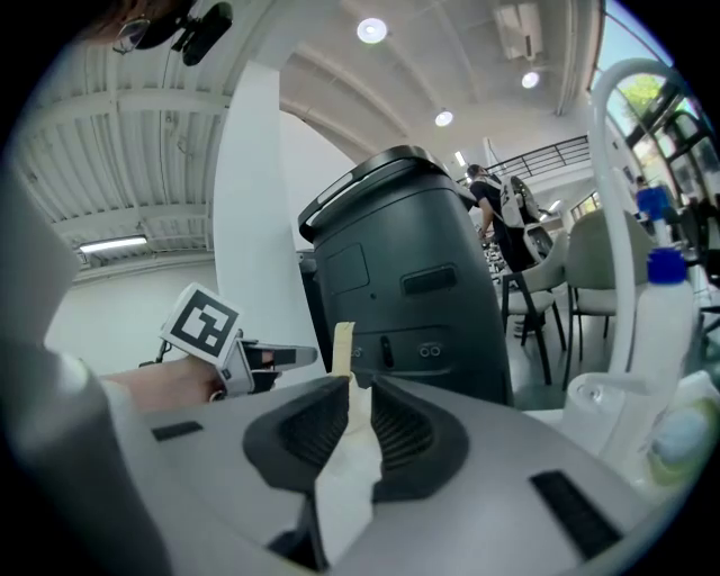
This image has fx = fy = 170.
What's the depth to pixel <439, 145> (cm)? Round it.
Approximately 398 cm

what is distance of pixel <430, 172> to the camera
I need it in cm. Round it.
Approximately 35 cm

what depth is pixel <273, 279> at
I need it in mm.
Approximately 469 mm

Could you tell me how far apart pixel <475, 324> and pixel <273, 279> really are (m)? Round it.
Approximately 0.54 m

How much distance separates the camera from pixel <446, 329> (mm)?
Approximately 354 mm

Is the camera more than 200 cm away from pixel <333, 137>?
Yes

